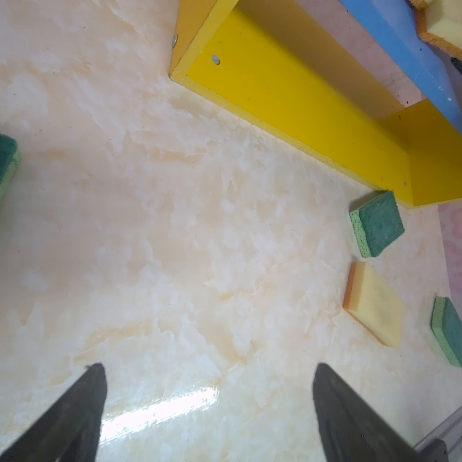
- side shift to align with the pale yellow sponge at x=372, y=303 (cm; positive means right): 22.7
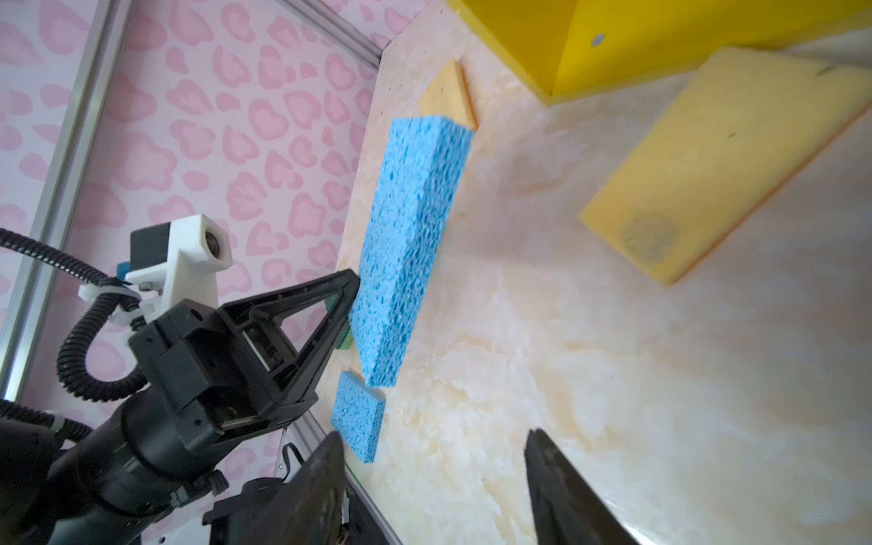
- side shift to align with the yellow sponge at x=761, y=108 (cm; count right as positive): 16.8
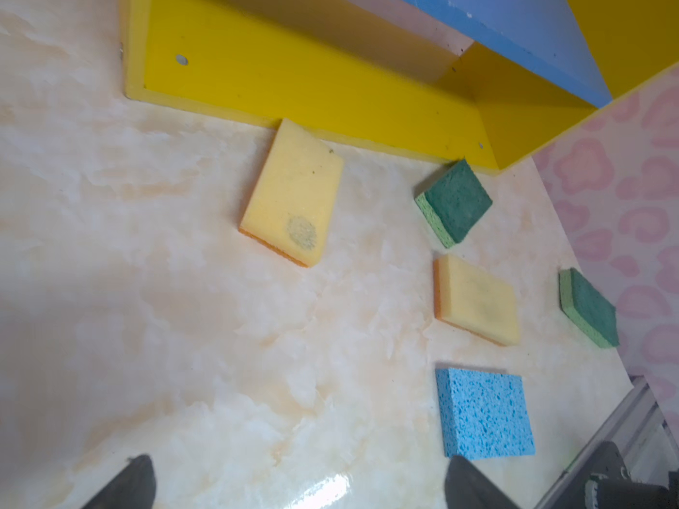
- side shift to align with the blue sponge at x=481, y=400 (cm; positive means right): 18.7
